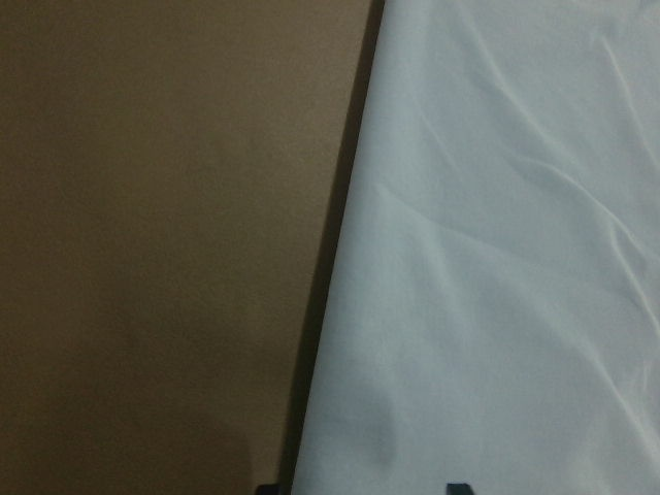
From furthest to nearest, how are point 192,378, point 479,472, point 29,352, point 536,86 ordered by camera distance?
point 536,86
point 479,472
point 192,378
point 29,352

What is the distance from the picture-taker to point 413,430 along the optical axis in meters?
0.193

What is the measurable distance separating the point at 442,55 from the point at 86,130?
16.6 centimetres

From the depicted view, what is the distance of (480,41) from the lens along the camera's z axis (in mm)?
248

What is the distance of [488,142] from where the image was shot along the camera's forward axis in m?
0.241

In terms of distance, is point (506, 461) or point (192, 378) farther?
point (506, 461)

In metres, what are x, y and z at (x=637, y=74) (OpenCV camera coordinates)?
(0.218, -0.124, 0.338)

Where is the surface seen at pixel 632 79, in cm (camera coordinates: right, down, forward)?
(21.0, -11.9, 33.2)

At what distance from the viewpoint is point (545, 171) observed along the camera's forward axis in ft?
0.864

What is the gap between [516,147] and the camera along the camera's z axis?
0.828ft

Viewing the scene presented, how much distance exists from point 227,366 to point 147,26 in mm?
115

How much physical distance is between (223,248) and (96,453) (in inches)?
2.78

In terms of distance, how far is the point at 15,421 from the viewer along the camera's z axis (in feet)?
0.412

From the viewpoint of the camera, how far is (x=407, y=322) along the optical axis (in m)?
0.199

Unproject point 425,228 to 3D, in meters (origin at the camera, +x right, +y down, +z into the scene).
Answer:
(0.042, -0.010, 0.211)

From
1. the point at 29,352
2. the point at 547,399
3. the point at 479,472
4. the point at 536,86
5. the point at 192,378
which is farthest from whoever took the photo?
the point at 536,86

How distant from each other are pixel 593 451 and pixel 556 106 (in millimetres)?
192

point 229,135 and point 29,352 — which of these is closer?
point 29,352

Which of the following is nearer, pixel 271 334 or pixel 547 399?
pixel 271 334

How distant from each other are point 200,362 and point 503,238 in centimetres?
15.9

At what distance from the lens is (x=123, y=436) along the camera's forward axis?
13.9 cm

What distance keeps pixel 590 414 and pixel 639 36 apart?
274 millimetres

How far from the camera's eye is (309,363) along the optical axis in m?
0.174
